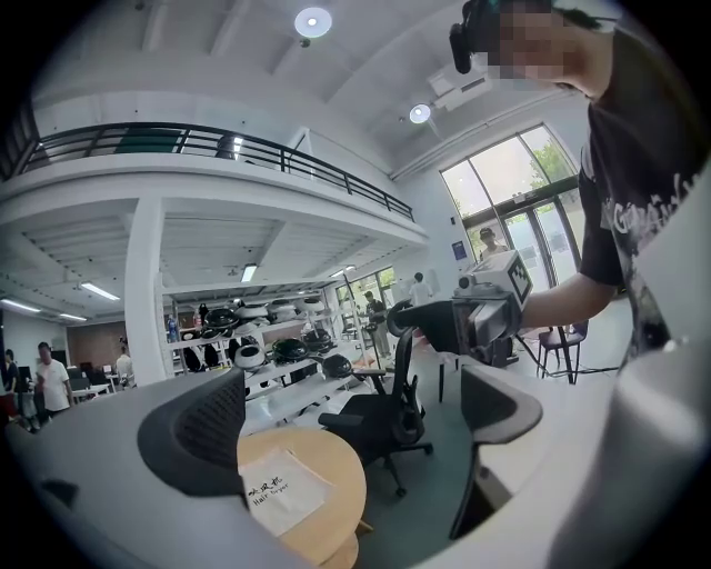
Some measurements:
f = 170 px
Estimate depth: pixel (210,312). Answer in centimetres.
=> 119.3
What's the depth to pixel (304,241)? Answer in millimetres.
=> 3100
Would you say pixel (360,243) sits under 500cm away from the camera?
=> Yep
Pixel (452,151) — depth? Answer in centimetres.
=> 351.3
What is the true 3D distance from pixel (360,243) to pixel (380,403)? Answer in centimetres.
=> 324.4
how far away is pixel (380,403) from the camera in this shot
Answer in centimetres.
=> 102.6
